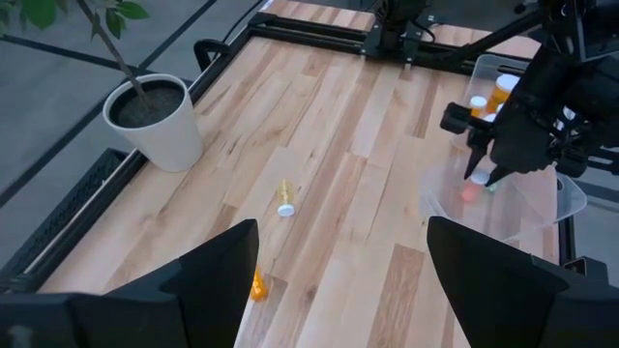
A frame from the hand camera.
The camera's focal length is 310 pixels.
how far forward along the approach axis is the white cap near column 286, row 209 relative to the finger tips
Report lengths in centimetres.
37.2

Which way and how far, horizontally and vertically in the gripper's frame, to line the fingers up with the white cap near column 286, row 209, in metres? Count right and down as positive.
[-0.054, 0.171]

